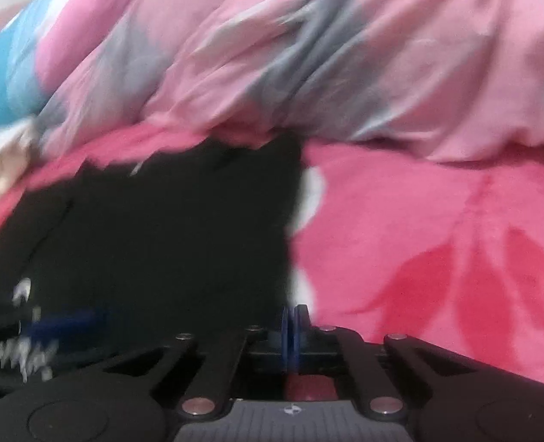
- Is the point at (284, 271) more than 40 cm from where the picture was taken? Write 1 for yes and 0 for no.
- 0
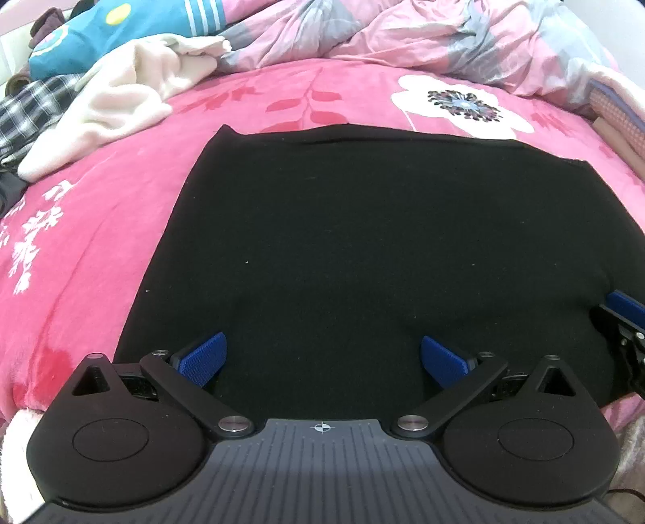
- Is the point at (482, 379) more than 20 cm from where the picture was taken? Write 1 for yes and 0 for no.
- 0
